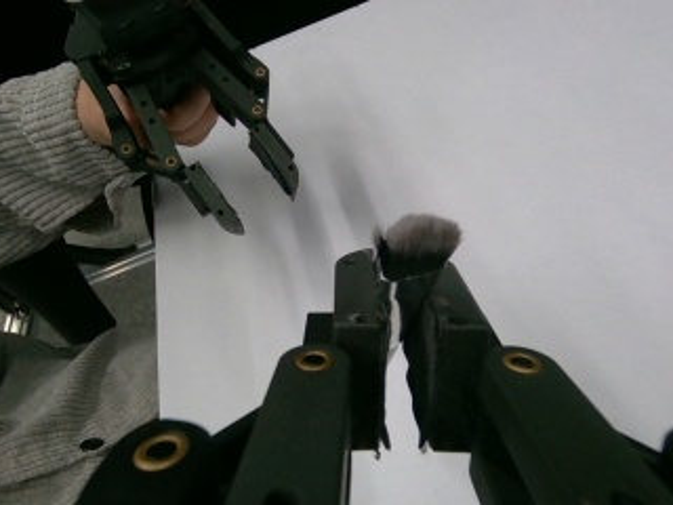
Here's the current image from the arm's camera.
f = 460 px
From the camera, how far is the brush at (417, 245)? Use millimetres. 89 millimetres.
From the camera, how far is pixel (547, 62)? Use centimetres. 35.7 centimetres.
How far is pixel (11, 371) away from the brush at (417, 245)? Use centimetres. 44.7 centimetres.
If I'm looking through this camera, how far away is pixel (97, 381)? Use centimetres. 41.3 centimetres.
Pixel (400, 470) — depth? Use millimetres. 214 millimetres.
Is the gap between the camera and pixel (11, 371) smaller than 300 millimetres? No.
